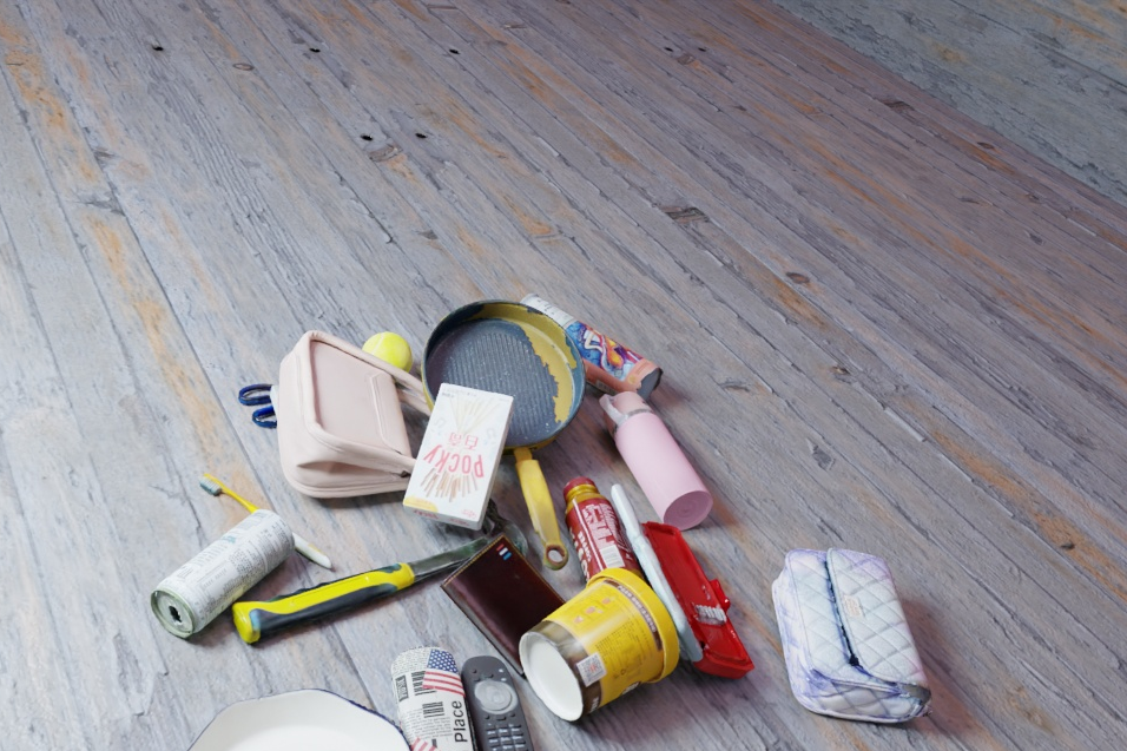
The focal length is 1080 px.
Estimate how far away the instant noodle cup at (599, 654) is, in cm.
103.6
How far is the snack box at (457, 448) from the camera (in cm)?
118.5
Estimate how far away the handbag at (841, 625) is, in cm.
114.9
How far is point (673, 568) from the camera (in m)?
1.10
